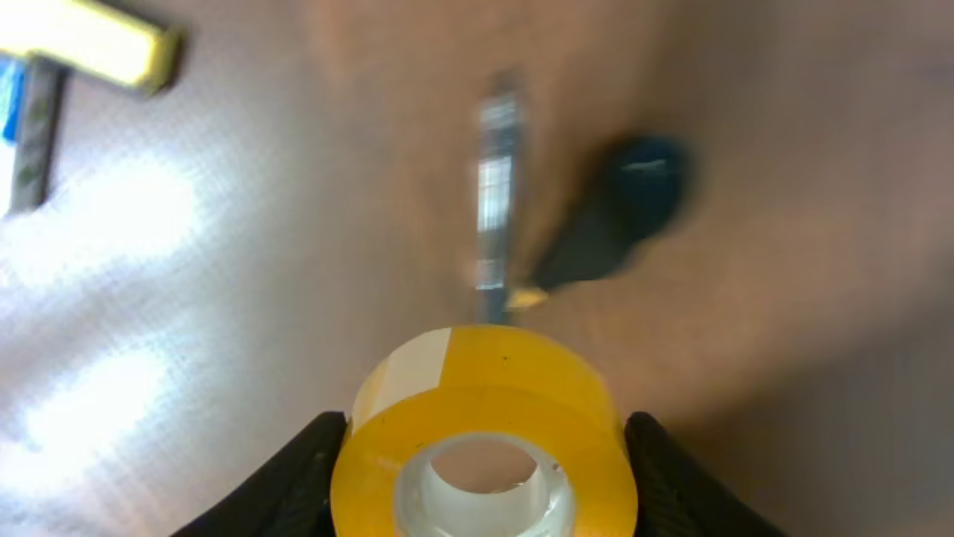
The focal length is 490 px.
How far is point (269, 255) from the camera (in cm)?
19.8
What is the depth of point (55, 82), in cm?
16.7
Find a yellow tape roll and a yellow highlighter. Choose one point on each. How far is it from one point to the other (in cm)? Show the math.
Yellow tape roll: at (485, 382), depth ≈ 7.0 cm
Yellow highlighter: at (78, 32), depth ≈ 15.3 cm
Difference in the image plane ≈ 15.9 cm
Depth difference = 15.3 − 7.0 = 8.3 cm
Total distance = √(difference in the image plane² + depth difference²) = √(15.9² + 8.3²) = 17.9 cm
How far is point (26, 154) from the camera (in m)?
0.165
